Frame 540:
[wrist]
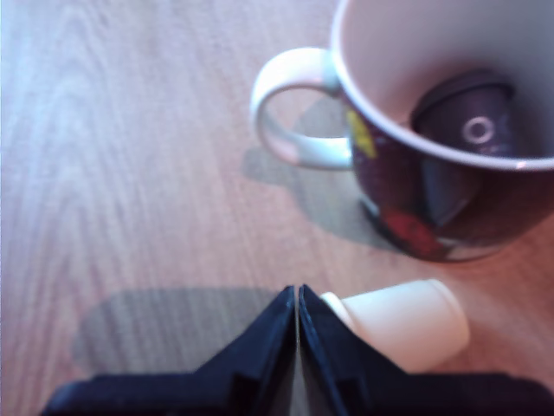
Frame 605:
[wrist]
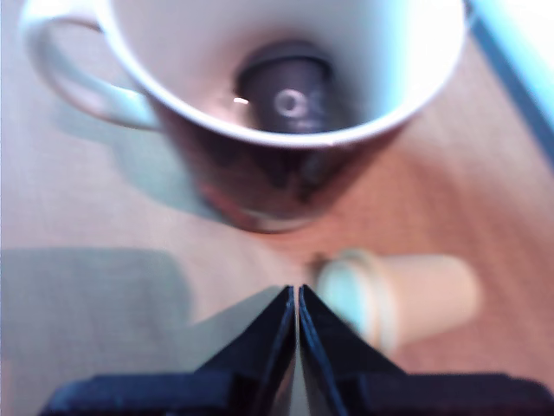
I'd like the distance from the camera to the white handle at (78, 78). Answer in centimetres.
About 12.3 centimetres.

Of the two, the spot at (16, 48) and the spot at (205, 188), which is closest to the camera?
The spot at (205, 188).

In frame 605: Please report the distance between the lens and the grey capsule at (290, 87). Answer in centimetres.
About 13.0 centimetres.

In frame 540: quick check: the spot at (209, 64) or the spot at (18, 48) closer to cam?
The spot at (209, 64).

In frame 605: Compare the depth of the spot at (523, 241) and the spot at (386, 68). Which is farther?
The spot at (523, 241).

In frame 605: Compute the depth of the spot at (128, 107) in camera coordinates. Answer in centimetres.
About 13.1 centimetres.

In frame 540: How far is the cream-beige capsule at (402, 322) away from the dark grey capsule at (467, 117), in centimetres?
About 7.2 centimetres.

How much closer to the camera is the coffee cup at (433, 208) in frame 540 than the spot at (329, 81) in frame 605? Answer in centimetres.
3.3 centimetres.

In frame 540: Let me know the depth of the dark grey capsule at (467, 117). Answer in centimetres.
About 13.3 centimetres.

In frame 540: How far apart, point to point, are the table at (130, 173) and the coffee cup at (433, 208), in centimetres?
About 14.5 centimetres.

